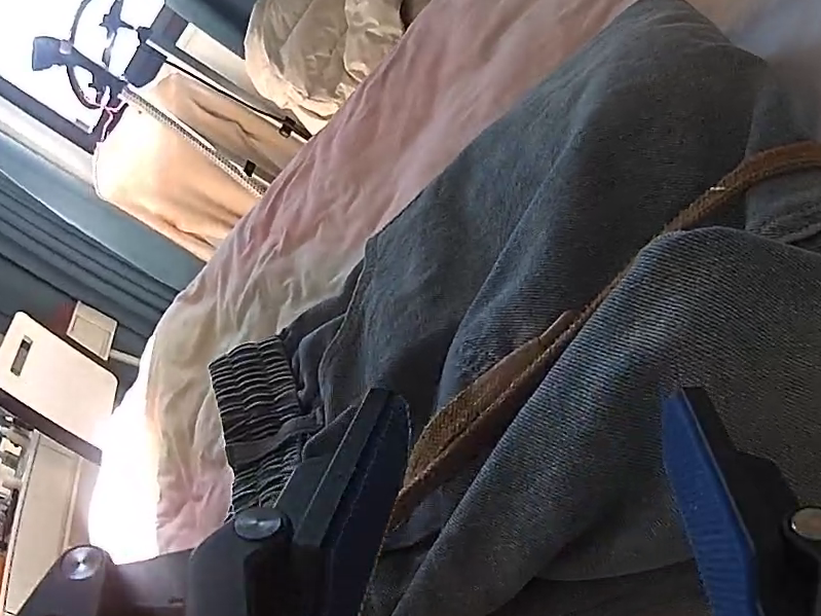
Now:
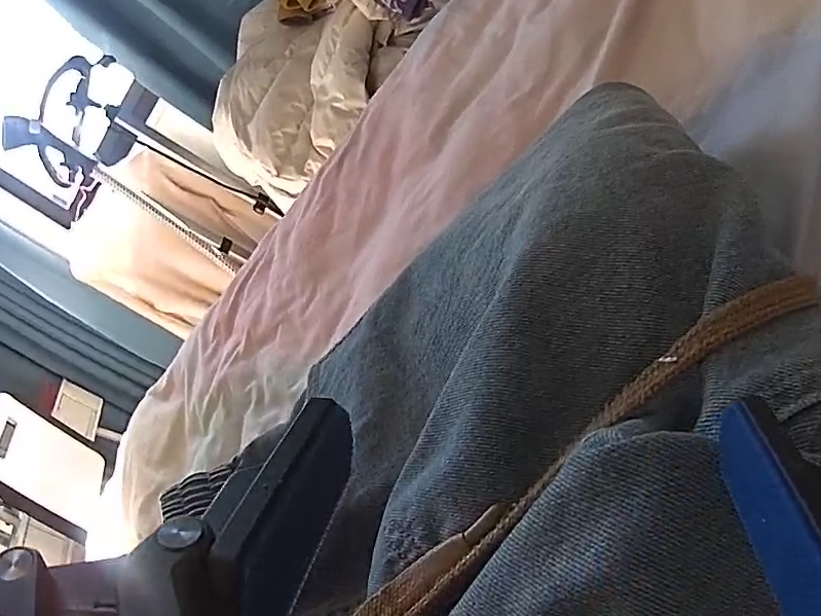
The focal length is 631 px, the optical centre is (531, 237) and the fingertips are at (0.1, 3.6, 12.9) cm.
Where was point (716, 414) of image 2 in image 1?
[760, 225]
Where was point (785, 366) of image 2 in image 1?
[812, 197]
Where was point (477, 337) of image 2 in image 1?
[549, 180]
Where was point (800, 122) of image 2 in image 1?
out of view
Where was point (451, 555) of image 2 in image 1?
[526, 357]
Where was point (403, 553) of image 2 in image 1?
[476, 367]
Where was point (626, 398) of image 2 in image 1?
[681, 221]
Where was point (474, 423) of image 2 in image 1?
[549, 245]
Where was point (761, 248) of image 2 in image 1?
[791, 119]
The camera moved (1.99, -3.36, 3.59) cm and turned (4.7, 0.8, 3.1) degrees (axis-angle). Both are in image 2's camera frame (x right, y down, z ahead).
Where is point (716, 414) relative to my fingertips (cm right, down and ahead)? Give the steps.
In image 1: (760, 225)
Lens distortion: too large to triangulate
Depth ~ 14.1 cm
Right of the camera ~ 4.4 cm
Down from the camera ~ 4.2 cm
Offset = (right, down, depth) - fingertips = (4.4, 4.2, 14.1) - (0.1, 3.6, 12.9) = (4.3, 0.6, 1.2) cm
Between the fingers? maybe
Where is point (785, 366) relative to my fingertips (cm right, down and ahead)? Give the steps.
In image 1: (812, 197)
Lens distortion: too large to triangulate
Depth ~ 14.6 cm
Right of the camera ~ 6.3 cm
Down from the camera ~ 3.2 cm
Offset = (right, down, depth) - fingertips = (6.3, 3.2, 14.6) - (0.1, 3.6, 12.9) = (6.2, -0.4, 1.7) cm
Between the fingers? no
